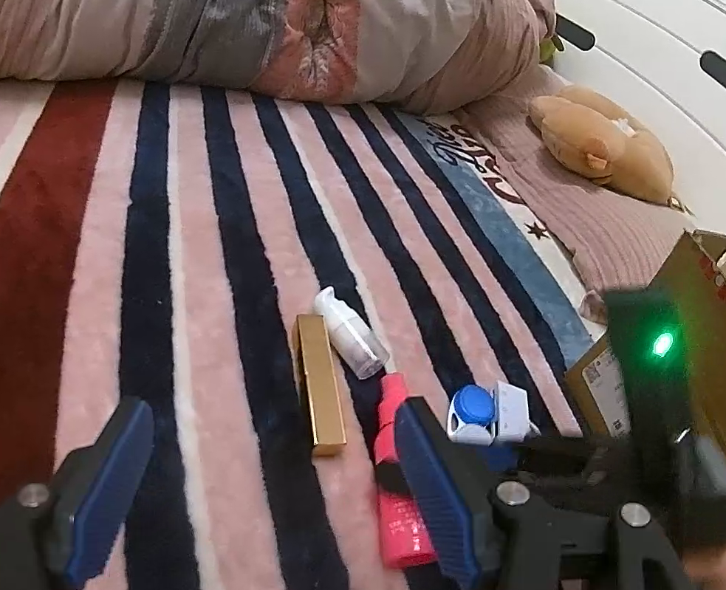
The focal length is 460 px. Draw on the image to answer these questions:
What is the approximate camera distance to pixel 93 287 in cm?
24.1

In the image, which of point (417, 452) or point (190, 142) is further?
point (190, 142)

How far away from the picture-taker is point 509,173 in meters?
0.639

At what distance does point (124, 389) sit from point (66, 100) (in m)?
0.352

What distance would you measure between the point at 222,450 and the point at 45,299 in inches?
5.44

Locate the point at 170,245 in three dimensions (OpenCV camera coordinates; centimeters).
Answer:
(-13.3, -3.5, 29.4)

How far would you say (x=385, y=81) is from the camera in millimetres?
564

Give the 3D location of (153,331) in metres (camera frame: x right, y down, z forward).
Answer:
(-0.119, 0.021, 0.240)

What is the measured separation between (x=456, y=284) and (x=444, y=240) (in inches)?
2.52

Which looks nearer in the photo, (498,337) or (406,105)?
(498,337)

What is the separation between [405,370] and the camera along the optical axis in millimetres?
304

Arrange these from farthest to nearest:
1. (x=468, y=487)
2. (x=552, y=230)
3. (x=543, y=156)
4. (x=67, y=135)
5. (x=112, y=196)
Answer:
(x=543, y=156) > (x=552, y=230) > (x=67, y=135) > (x=112, y=196) > (x=468, y=487)

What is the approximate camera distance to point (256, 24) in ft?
1.422

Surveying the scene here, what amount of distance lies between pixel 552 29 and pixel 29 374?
89.1 cm

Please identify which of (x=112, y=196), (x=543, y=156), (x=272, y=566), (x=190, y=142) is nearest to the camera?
(x=272, y=566)

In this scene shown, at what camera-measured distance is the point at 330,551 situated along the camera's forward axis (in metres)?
0.198

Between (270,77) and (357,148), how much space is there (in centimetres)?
13.9

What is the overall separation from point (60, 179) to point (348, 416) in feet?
0.923

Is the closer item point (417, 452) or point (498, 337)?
point (417, 452)

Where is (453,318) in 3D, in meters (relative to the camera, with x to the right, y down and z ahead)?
(0.074, 0.019, 0.365)

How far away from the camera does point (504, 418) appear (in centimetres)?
29.1

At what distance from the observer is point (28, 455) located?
15.9 centimetres

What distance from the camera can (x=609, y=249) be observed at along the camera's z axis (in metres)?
0.489
